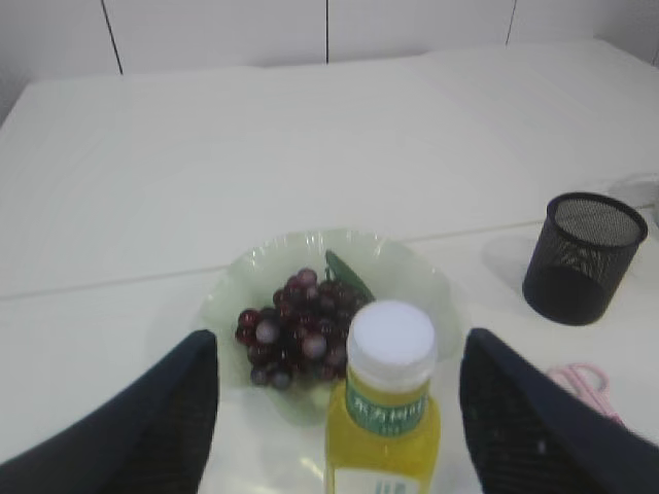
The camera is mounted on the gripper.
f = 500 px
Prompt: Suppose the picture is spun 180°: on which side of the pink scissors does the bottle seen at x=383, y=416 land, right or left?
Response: right

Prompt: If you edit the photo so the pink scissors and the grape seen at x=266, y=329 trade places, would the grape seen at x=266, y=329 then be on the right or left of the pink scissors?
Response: right

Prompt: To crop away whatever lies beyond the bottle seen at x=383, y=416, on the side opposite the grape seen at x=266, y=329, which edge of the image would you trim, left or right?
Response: right

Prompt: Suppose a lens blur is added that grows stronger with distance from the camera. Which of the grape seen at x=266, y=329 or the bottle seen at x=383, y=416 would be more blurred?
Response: the grape

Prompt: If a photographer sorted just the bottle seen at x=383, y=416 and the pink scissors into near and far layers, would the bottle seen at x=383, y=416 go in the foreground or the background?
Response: the foreground

